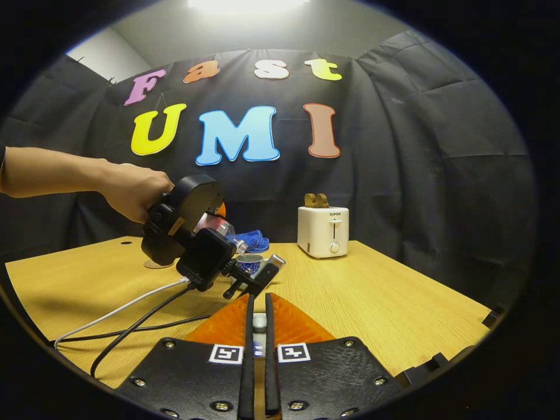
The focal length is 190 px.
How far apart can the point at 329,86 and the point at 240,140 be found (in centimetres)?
59.5

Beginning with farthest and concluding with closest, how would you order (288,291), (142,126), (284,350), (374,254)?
(142,126) > (374,254) > (288,291) > (284,350)

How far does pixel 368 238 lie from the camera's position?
733 mm

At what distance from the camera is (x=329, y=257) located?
537 mm

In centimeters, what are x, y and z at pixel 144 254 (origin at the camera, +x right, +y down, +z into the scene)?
(-45.6, 17.2, 49.5)

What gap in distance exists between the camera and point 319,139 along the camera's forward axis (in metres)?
0.75

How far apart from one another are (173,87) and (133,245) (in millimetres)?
960

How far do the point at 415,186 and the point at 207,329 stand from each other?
80.5 centimetres

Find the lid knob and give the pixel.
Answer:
(259,322)

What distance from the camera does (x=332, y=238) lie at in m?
0.51

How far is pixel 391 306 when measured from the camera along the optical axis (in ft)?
0.74

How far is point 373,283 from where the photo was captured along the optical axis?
32.6 cm

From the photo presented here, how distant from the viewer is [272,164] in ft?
2.41

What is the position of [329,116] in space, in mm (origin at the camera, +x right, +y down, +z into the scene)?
(245, -491, 751)

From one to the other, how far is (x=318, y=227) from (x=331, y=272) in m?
0.15

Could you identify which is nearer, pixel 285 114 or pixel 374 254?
pixel 374 254

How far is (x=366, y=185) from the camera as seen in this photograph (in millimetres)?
745

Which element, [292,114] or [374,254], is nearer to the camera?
[374,254]
